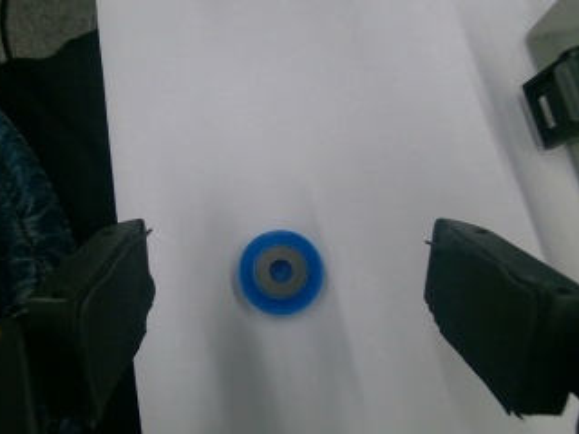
Q1. What does the small blue disc located at (279, 264) measure across?
A1. approximately 29 millimetres

